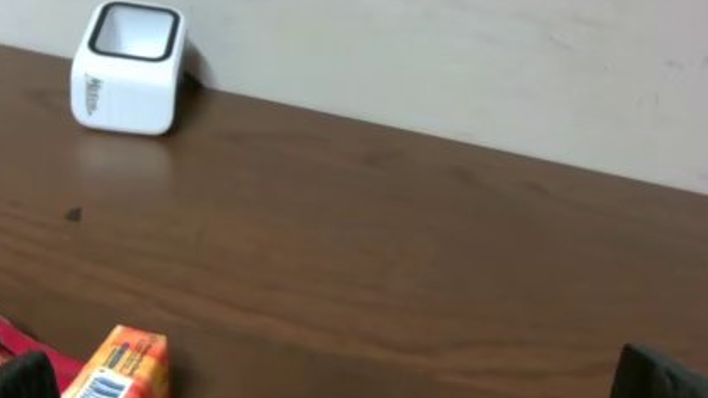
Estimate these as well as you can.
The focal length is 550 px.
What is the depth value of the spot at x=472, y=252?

Around 43.0 cm.

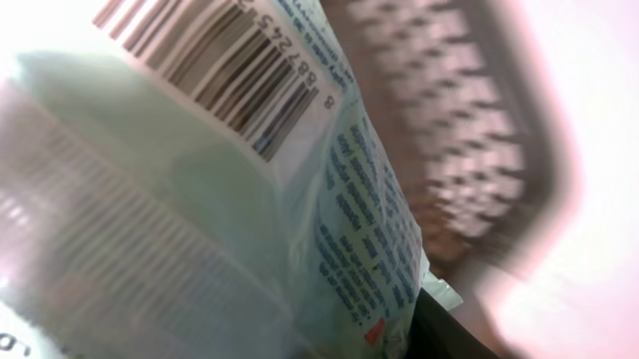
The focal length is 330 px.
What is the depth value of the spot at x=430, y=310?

Around 7.0 cm.

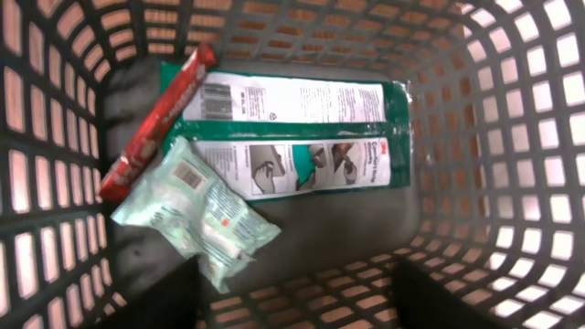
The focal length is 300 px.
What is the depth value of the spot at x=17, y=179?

Around 13.0 cm.

